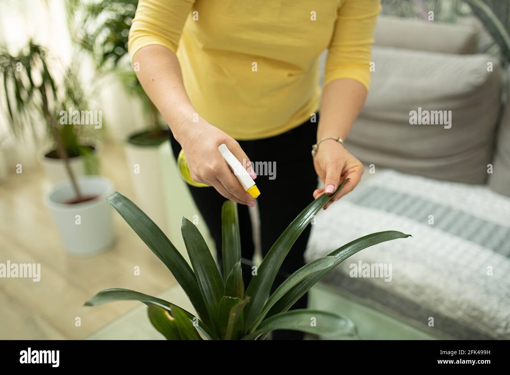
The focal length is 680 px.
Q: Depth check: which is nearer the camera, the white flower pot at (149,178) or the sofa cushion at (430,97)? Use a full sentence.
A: Weighing the white flower pot at (149,178) against the sofa cushion at (430,97) for camera distance, the nearer is the sofa cushion.
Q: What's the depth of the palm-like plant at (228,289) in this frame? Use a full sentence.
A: The distance from the camera to the palm-like plant at (228,289) is 1.32 meters.
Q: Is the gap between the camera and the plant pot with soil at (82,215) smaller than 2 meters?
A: No.
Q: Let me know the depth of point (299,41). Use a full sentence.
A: The distance between the camera and point (299,41) comes out to 1.50 meters.
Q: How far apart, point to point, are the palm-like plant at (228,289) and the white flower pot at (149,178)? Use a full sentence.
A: Between the palm-like plant at (228,289) and the white flower pot at (149,178), the distance is 1.50 meters.
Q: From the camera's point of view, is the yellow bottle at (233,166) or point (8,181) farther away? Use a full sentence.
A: Comparing the yellow bottle at (233,166) and point (8,181), the more distant object is point (8,181).
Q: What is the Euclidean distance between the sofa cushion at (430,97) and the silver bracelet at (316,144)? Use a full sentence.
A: The estimated distance from the silver bracelet at (316,144) to the sofa cushion at (430,97) is 0.88 meters.
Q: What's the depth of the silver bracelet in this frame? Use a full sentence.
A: The silver bracelet has a depth from the camera of 1.54 meters.
